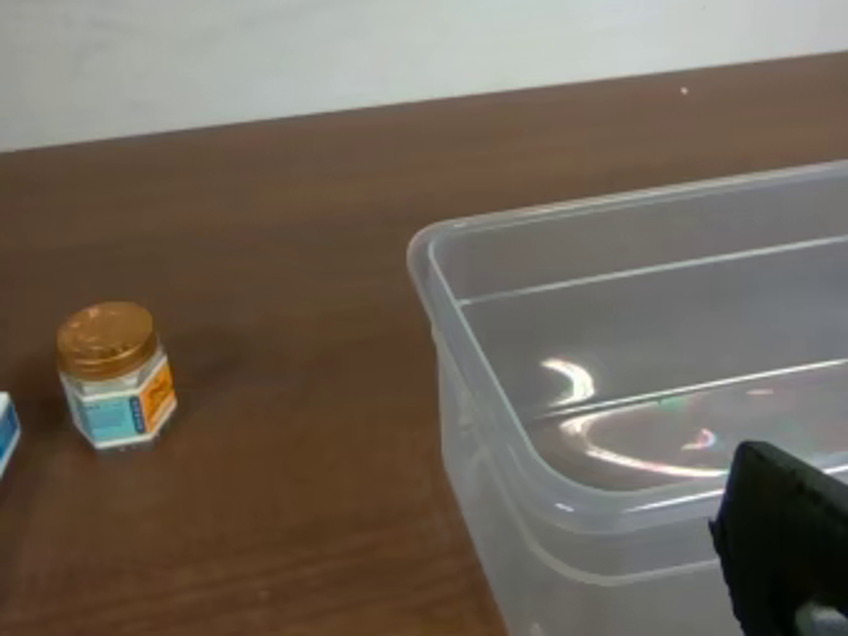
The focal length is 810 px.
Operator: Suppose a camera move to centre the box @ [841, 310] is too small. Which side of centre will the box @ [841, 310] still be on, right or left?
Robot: right
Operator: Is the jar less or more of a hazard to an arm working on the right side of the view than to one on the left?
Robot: less
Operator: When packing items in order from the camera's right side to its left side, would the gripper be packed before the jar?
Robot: yes
